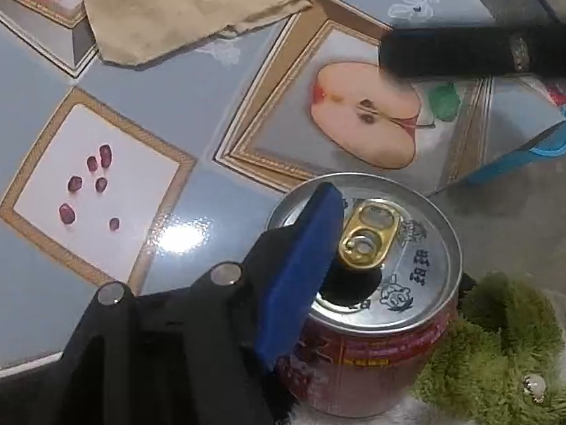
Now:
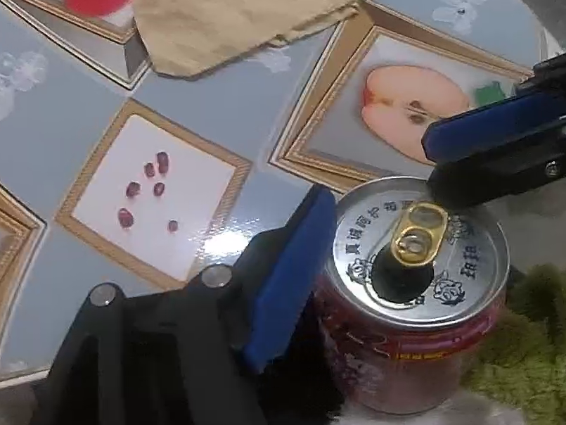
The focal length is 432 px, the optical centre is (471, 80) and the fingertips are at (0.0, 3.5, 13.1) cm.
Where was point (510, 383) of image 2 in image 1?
[462, 395]
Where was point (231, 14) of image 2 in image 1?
[183, 2]
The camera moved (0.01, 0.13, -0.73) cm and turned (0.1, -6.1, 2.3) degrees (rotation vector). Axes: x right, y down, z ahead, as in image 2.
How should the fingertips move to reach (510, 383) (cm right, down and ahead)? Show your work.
Same point in image 1: (462, 395)
Lens distortion: too large to triangulate
Depth ≈ 15.9 cm
Right of the camera ≈ 1.8 cm
Down from the camera ≈ 13.7 cm
From the fingertips = (right, down, depth) - fingertips = (1.8, 13.7, 15.9) - (0.0, 3.5, 13.1) = (1.8, 10.2, 2.8) cm
Between the fingers? no
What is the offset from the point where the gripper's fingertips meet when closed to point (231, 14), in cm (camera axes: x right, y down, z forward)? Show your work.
Same point in image 1: (183, 2)
Lens distortion: too large to triangulate
Depth ≈ 19.1 cm
Right of the camera ≈ -12.0 cm
Down from the camera ≈ -3.3 cm
From the fingertips = (right, down, depth) - fingertips = (-12.0, -3.3, 19.1) - (0.0, 3.5, 13.1) = (-12.0, -6.8, 6.0) cm
Between the fingers? no
